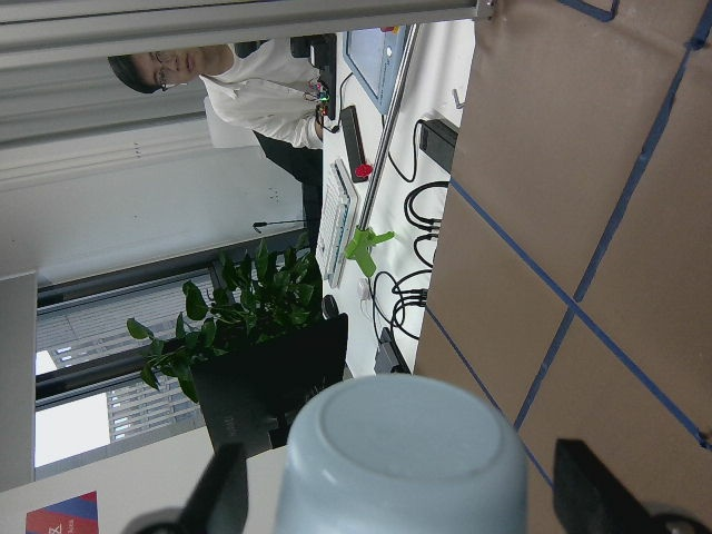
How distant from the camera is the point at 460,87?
708 mm

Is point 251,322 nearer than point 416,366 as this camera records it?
No

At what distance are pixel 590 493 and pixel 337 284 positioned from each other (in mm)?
1358

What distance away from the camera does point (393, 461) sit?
4.40 inches

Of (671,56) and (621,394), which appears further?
(621,394)

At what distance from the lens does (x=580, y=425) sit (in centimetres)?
54.4

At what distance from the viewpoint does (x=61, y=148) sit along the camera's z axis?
301.8 cm

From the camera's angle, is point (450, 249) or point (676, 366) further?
point (450, 249)

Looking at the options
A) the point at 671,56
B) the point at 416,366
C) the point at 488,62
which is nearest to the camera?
the point at 671,56

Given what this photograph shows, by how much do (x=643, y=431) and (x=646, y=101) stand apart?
28.8 centimetres

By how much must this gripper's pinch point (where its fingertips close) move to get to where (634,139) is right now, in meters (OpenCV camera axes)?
(0.201, -0.157, 0.239)

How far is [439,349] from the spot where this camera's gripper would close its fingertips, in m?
0.678

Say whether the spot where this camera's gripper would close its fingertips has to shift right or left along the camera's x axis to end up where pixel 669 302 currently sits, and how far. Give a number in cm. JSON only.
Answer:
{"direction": "right", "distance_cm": 23.2}

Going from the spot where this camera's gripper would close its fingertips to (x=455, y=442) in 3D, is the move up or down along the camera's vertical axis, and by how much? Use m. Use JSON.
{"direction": "up", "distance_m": 0.020}

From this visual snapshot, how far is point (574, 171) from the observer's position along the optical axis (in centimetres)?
46.3

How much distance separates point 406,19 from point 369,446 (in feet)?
1.431

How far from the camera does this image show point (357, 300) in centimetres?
134.9

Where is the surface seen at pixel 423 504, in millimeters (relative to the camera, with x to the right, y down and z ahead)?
(12, 49, 104)

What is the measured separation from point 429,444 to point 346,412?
0.021m

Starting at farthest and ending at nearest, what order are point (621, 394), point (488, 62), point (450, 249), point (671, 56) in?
point (450, 249)
point (488, 62)
point (621, 394)
point (671, 56)

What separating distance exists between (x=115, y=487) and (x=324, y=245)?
1.729 meters

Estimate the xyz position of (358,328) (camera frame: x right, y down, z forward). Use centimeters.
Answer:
(-1.0, 17.6, 139.7)

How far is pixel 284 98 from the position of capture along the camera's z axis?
1508 mm

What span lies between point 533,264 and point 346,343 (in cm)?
58.3

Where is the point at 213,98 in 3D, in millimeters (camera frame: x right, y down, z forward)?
(-436, -483, 1502)

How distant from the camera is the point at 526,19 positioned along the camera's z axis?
469mm

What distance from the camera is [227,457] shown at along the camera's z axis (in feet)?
0.441
